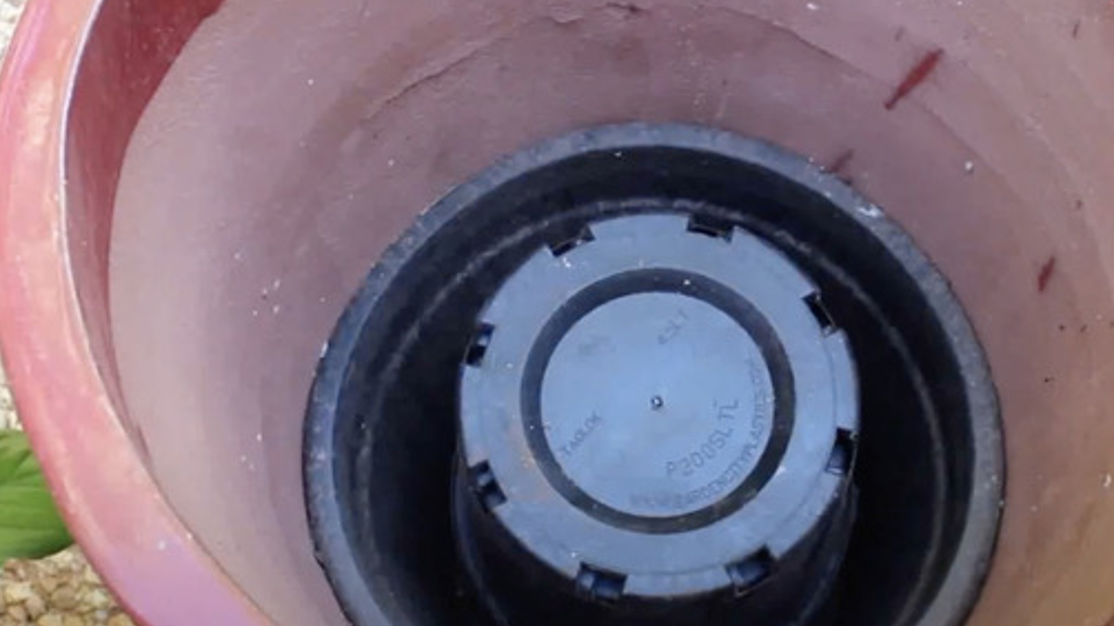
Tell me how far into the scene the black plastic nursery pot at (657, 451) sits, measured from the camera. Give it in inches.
29.9
